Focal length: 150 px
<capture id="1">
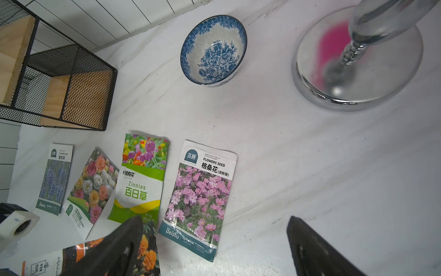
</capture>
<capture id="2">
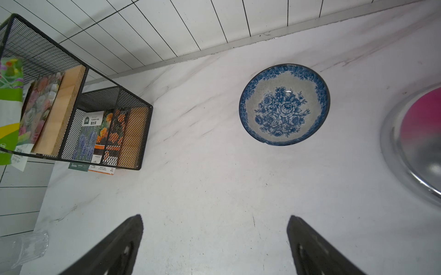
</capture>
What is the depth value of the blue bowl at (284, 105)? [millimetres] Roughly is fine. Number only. 265
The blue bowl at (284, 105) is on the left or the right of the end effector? right
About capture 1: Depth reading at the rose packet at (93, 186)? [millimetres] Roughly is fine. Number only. 386
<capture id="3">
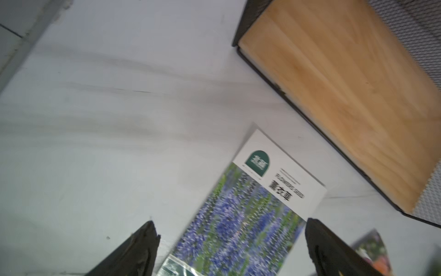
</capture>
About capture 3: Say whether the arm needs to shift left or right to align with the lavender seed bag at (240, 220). right
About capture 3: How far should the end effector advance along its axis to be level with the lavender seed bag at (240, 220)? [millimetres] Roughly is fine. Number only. 50
